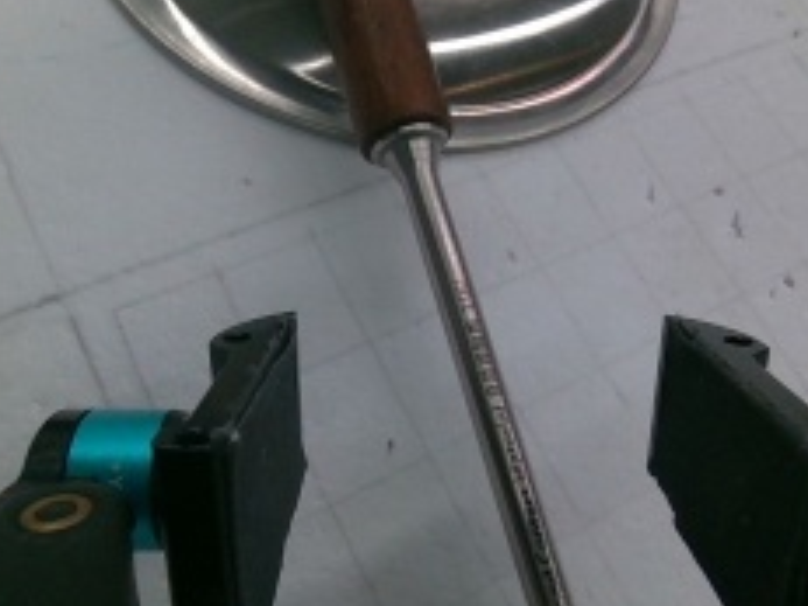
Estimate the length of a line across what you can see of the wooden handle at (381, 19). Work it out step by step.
True size ≈ 1.6 cm
Edges: (331, 36), (414, 9)
Size in pixels = √((414 − 331)² + (36 − 9)²) = 87 px
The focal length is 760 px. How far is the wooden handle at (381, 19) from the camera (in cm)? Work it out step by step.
Distance = focal length × true size ÷ size in pixels = 760 × 1.6 ÷ 87 = 14.0 cm
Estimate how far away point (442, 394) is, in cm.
14.1
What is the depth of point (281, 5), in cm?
16.1
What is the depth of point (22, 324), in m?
0.132
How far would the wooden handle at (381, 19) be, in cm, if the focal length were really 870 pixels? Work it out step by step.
Distance = focal length × true size ÷ size in pixels = 870 × 1.6 ÷ 87 = 16.0 cm
